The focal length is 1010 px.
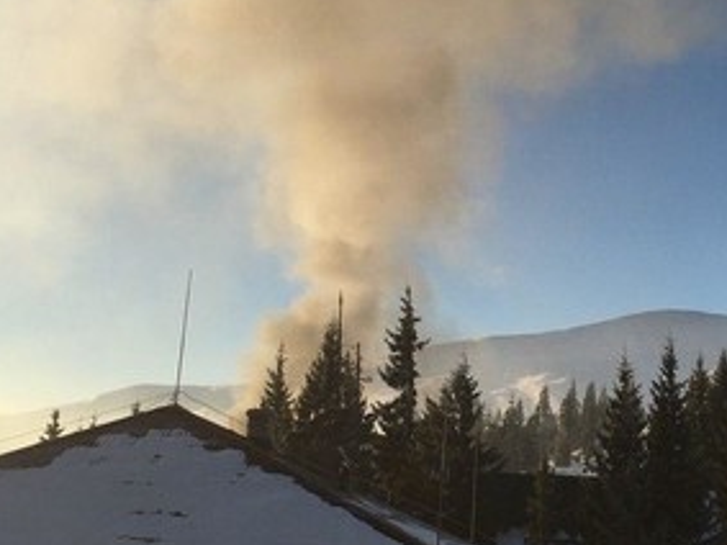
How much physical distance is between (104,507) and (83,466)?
1467 millimetres

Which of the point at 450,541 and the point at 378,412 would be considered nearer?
the point at 450,541

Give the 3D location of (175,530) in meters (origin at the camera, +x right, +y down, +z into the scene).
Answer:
(-3.17, 4.41, 18.09)

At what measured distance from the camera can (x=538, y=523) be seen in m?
45.9

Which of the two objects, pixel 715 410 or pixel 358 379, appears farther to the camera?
pixel 358 379

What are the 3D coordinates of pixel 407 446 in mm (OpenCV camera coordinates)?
(2554, 9797, 58040)

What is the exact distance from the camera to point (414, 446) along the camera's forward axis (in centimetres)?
5629

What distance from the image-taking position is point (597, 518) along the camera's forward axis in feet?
123

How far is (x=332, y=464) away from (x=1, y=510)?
93.5ft

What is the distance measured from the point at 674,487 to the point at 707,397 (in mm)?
29536

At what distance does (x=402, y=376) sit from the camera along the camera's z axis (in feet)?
215

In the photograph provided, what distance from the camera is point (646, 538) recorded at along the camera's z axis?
1407 inches

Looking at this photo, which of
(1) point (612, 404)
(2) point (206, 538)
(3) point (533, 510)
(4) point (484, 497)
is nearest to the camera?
(2) point (206, 538)

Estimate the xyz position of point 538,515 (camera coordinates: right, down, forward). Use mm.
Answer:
(7976, 11026, 46085)

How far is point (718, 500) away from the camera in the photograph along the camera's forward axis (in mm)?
39871

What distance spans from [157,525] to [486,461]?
3749 cm

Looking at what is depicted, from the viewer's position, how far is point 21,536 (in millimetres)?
18328

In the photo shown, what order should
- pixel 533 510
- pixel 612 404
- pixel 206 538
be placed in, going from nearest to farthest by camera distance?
pixel 206 538
pixel 612 404
pixel 533 510

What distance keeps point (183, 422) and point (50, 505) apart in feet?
10.0

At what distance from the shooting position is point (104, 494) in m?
19.1

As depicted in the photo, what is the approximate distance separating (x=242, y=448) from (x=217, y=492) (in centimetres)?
137

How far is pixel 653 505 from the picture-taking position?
121 ft
